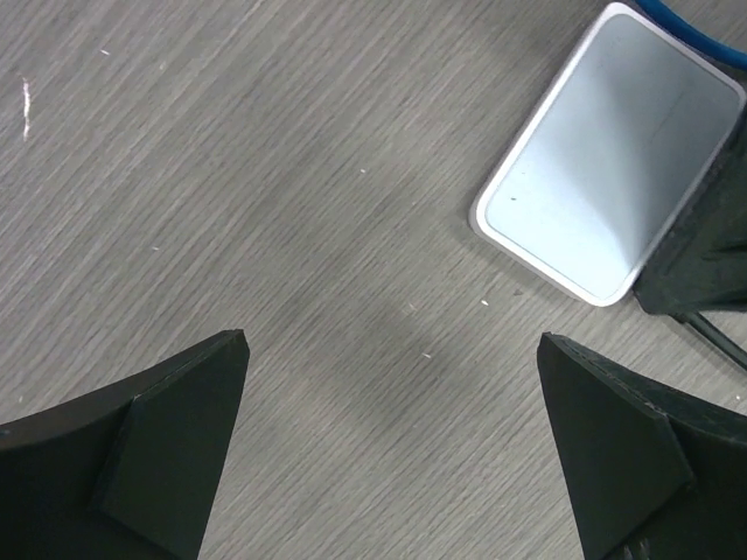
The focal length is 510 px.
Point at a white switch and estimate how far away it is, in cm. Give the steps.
Position in the image: (606, 175)
Endpoints: (535, 271), (683, 45)
Size in the image = √((683 - 535)² + (271 - 45)²) = 270 px
True size ≈ 10.5 cm
Depth = focal length × true size / size in the image = 510 × 10.5 / 270 = 19.8 cm
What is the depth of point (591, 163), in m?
0.20
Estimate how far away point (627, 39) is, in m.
0.19
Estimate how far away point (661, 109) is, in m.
0.20
